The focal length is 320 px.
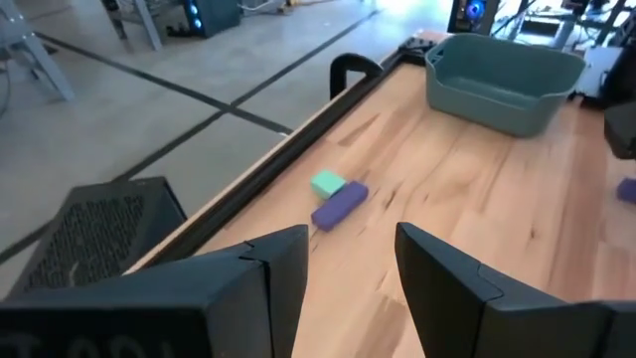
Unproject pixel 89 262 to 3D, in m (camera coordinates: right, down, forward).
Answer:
(-0.484, 0.167, 0.667)

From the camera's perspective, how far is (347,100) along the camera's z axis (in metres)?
0.54

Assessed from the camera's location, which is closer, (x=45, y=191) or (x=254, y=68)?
(x=45, y=191)

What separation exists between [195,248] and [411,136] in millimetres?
330

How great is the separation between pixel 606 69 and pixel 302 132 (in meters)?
0.52

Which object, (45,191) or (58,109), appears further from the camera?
(58,109)

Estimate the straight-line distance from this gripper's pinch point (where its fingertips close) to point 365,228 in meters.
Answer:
0.26

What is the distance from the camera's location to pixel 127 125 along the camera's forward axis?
82.07 inches

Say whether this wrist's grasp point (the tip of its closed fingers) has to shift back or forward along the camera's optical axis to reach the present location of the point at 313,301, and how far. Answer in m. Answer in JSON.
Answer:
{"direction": "forward", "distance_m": 0.195}

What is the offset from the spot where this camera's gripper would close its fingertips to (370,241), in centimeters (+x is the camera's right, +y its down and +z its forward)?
(4.3, 4.5, 24.1)

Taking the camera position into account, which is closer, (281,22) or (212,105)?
(212,105)

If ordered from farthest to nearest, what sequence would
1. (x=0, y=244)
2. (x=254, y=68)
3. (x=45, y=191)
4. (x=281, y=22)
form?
(x=281, y=22), (x=254, y=68), (x=45, y=191), (x=0, y=244)

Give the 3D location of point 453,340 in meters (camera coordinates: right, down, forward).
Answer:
(0.028, 0.034, 0.068)

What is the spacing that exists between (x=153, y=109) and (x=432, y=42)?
2089 mm

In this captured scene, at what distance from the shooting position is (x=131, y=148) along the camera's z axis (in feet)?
6.25

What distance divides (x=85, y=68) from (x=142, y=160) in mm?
1627

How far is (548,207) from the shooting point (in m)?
0.37

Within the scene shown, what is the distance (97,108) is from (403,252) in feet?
9.04

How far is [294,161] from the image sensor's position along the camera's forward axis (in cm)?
44.9

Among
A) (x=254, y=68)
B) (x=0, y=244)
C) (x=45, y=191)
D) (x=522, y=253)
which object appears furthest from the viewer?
(x=254, y=68)

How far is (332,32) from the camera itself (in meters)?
3.03

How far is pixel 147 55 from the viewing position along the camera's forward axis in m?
2.87

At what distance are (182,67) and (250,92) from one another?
81.9 centimetres

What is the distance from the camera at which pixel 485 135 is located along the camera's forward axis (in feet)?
1.54

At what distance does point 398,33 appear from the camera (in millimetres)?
2919

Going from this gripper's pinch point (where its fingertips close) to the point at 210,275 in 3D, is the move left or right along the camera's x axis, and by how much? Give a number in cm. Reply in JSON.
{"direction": "left", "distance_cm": 2.9}

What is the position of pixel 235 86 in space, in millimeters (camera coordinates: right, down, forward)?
(-638, -713, 2381)
